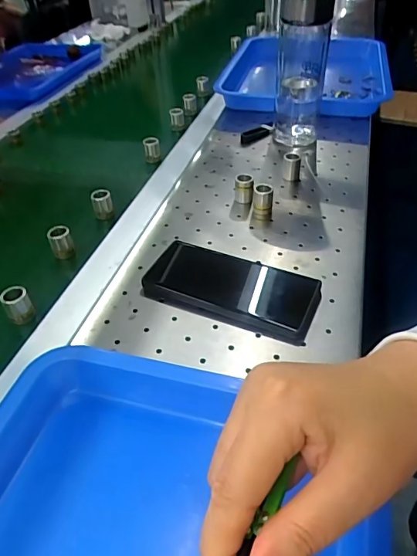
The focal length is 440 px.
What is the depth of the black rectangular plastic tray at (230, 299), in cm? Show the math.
Edges: (151, 265), (314, 315)
Actual span ≈ 16.5 cm
Span in pixels = √((314 − 151)² + (315 − 265)²) = 170 px
Distance = focal length × actual span ÷ span in pixels = 440 × 16.5 ÷ 170 = 42.7 cm
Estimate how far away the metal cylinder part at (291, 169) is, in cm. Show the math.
Edges: (292, 152), (291, 182)
Actual span ≈ 4.0 cm
Span in pixels = √((292 − 291)² + (182 − 152)²) = 30 px
Distance = focal length × actual span ÷ span in pixels = 440 × 4.0 ÷ 30 = 58.7 cm
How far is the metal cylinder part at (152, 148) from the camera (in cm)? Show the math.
Edges: (149, 136), (154, 163)
Actual span ≈ 4.1 cm
Span in pixels = √((154 − 149)² + (163 − 136)²) = 27 px
Distance = focal length × actual span ÷ span in pixels = 440 × 4.1 ÷ 27 = 66.8 cm
